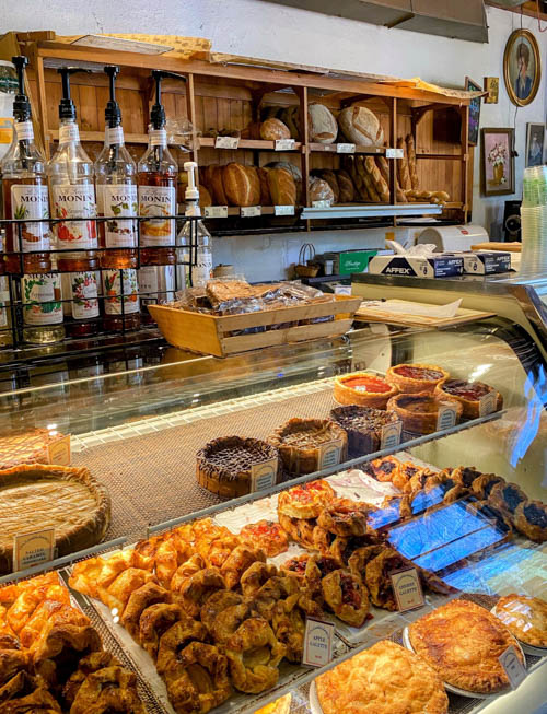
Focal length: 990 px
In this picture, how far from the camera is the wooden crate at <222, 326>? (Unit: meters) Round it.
1.7 m
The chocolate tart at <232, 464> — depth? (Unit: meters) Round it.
1.6 m
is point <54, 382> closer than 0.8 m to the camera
no
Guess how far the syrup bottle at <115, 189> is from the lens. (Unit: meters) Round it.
1.7 m
